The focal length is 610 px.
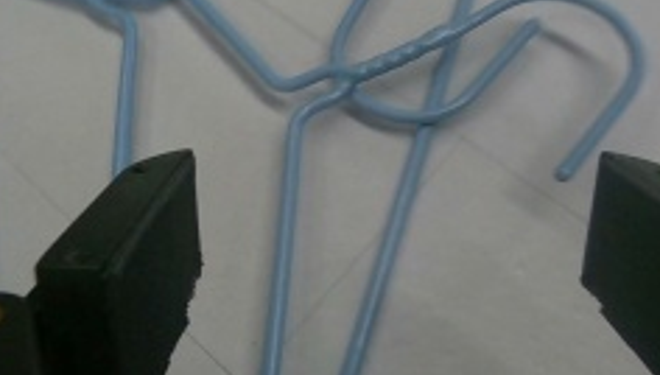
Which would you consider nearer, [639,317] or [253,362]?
[639,317]

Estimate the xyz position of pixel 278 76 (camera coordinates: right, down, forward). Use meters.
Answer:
(-0.016, -0.035, 0.191)

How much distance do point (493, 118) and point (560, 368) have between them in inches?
2.85

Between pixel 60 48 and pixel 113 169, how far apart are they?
5.2 centimetres

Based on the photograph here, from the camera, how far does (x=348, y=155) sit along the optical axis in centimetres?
17.9

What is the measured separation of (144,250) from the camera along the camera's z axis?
0.075 metres

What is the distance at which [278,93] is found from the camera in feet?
0.620

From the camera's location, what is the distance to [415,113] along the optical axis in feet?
0.594

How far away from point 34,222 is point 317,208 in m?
0.081

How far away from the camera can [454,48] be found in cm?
19.3

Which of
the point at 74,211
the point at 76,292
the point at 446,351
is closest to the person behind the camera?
the point at 76,292

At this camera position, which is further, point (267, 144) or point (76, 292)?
point (267, 144)

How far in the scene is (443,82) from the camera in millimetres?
187

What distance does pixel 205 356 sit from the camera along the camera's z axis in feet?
0.515

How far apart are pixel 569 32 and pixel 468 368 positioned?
112 millimetres

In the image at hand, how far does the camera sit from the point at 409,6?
20.1cm

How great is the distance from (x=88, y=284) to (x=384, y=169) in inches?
4.69

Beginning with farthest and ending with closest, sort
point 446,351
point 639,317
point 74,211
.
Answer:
point 74,211 → point 446,351 → point 639,317

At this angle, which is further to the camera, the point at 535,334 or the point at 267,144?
the point at 267,144

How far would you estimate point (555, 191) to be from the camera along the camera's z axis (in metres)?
0.171

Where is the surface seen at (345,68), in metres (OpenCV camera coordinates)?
(0.005, -0.037, 0.188)

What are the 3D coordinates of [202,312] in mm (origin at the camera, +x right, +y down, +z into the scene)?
(-33, 33, 162)

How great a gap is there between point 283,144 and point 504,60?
0.074 m
